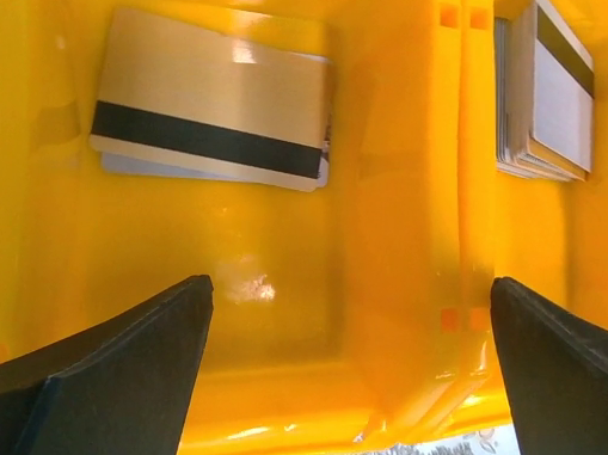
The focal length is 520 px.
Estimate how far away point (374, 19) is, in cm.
17.2
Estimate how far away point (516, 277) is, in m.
0.235
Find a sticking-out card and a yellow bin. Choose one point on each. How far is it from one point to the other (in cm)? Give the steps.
Sticking-out card: pixel (213, 102), depth ≈ 18.1 cm
Yellow bin: pixel (332, 364), depth ≈ 19.7 cm
Gap across the image ≈ 10.6 cm
Depth gap = 19.7 - 18.1 = 1.6 cm
Distance = sqrt(gap across the image^2 + depth gap^2) = sqrt(10.6^2 + 1.6^2) = 10.7 cm
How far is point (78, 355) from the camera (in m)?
0.087
